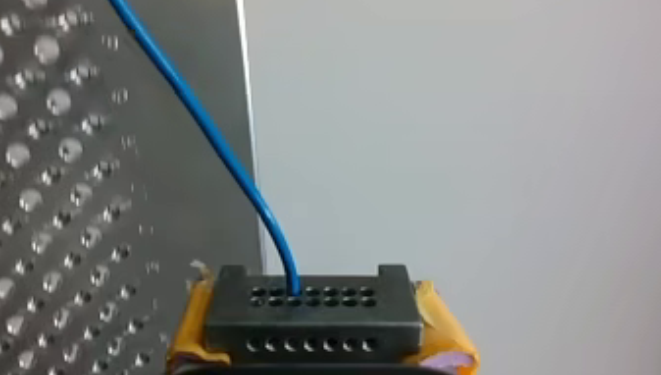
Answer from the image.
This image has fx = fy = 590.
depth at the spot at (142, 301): 11 in
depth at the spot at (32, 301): 10 in
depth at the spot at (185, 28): 9 in
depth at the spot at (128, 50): 9 in
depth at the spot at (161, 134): 9 in
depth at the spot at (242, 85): 9 in
